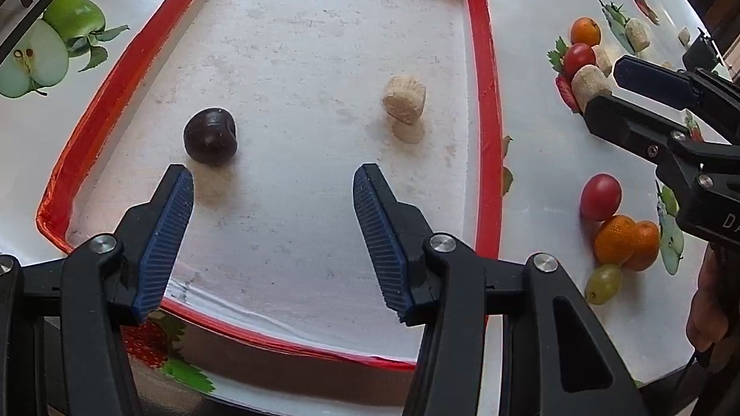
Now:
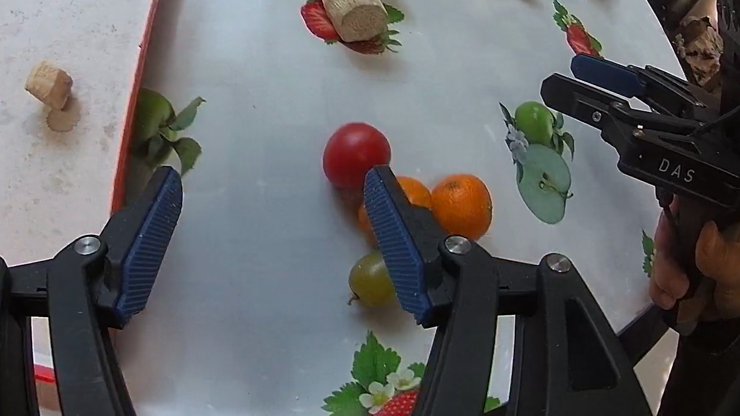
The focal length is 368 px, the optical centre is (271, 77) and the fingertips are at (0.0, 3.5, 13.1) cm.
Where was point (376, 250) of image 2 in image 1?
[602, 265]
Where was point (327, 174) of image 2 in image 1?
[583, 208]
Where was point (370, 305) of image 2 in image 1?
[599, 301]
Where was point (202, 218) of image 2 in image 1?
[516, 229]
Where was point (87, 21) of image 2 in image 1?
[412, 46]
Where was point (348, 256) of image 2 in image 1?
[586, 268]
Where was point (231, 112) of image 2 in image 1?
[527, 152]
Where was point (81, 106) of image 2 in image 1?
[423, 123]
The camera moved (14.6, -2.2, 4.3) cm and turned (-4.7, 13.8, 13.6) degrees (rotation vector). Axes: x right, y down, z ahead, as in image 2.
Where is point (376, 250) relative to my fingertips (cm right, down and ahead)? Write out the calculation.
Same point in image 1: (602, 265)
Lens distortion: too large to triangulate
Estimated depth: about 14.5 cm
Right of the camera: about 4.7 cm
Down from the camera: about 7.7 cm
Offset = (right, down, depth) - fingertips = (4.7, 7.7, 14.5) - (0.0, 3.5, 13.1) = (4.7, 4.2, 1.4) cm
Between the fingers? no
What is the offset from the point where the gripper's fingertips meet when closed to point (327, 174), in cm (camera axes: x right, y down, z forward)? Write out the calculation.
Same point in image 1: (583, 208)
Lens distortion: too large to triangulate
Estimated depth: about 16.7 cm
Right of the camera: about 2.6 cm
Down from the camera: about 4.6 cm
Offset = (right, down, depth) - fingertips = (2.6, 4.6, 16.7) - (0.0, 3.5, 13.1) = (2.6, 1.1, 3.6) cm
Between the fingers? no
